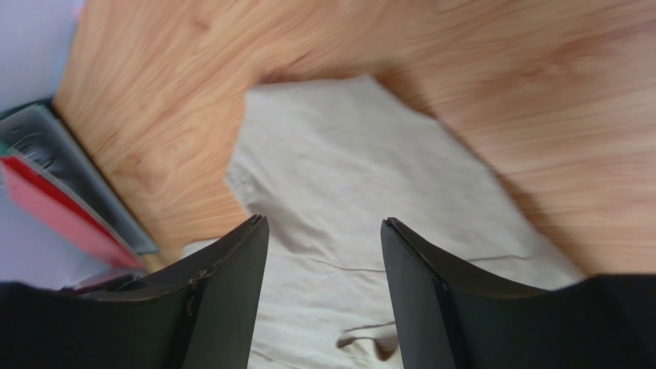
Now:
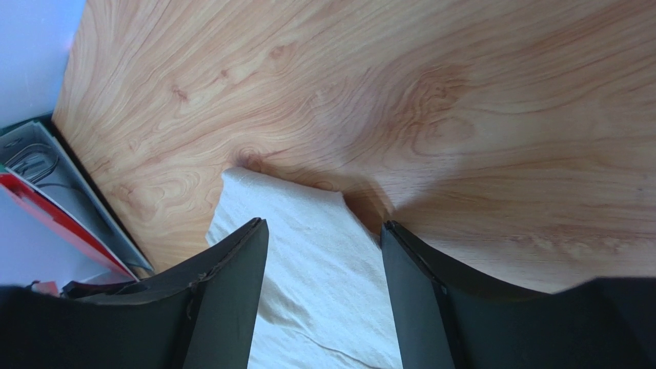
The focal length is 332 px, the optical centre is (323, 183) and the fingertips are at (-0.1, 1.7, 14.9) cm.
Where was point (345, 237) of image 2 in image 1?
[370, 126]
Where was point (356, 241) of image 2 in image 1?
[381, 127]
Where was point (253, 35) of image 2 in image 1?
out of view
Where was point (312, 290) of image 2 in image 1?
[334, 205]
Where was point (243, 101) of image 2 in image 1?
[267, 12]
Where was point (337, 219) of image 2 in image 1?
[363, 104]
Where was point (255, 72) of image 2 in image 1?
out of view
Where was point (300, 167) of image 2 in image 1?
[324, 66]
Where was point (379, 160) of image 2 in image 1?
[401, 32]
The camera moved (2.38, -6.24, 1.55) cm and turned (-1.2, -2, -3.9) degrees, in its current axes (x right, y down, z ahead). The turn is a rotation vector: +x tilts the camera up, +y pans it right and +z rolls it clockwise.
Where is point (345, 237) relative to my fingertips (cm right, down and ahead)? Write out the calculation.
Same point in image 1: (370, 126)
Lens distortion: small
Corrected for the turn = (370, 126) rotated by (1.2, 2, 3.9) degrees = (386, 122)
Shift in y = 122 - 237 = -115 px
Pixels from centre = 122 - 183 = -61 px
Depth = (focal length * move down - pixels from centre * move ahead) / shift = (332 * (-6.24) - (-61) * 1.55) / (-115) = (-2071.68 - (-94.55)) / (-115) = -1977.13 / (-115) = 17.2 cm
Right of the camera = (x - centre x) * depth / focal length = (345 - 323) * 17.2 / 332 = 1.1 cm
Down from the camera = (y - centre y) * depth / focal length = (237 - 183) * 17.2 / 332 = 2.8 cm
Offset = (right, down, depth) - fingertips = (1.1, 2.8, 17.2) - (-0.1, 1.7, 14.9) = (1.2, 1.1, 2.3) cm
Would closing now pinch that exact spot? no
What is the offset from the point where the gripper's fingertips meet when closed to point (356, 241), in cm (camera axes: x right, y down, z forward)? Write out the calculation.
Same point in image 1: (381, 127)
Lens distortion: small
Corrected for the turn = (381, 127) rotated by (1.2, 2, 3.9) degrees = (397, 124)
Shift in y = 124 - 241 = -117 px
Pixels from centre = 124 - 183 = -59 px
Depth = (focal length * move down - pixels from centre * move ahead) / shift = (332 * (-6.24) - (-59) * 1.55) / (-117) = (-2071.68 - (-91.45)) / (-117) = -1980.23 / (-117) = 16.9 cm
Right of the camera = (x - centre x) * depth / focal length = (356 - 323) * 16.9 / 332 = 1.7 cm
Down from the camera = (y - centre y) * depth / focal length = (241 - 183) * 16.9 / 332 = 3.0 cm
Offset = (right, down, depth) - fingertips = (1.7, 3.0, 16.9) - (-0.1, 1.7, 14.9) = (1.8, 1.3, 2.0) cm
Would closing now pinch that exact spot? no
